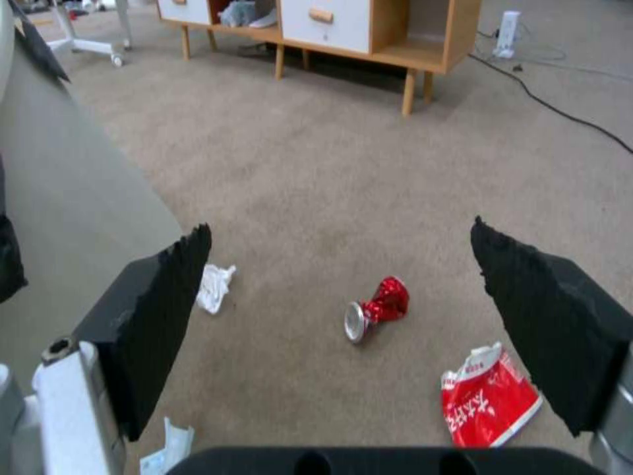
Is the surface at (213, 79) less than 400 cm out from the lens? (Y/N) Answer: Y
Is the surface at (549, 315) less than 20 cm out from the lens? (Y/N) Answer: Y
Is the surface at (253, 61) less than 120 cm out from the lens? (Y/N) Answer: N
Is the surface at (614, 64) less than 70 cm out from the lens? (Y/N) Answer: N
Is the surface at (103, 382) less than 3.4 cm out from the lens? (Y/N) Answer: N
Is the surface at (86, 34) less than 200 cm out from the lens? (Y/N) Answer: N
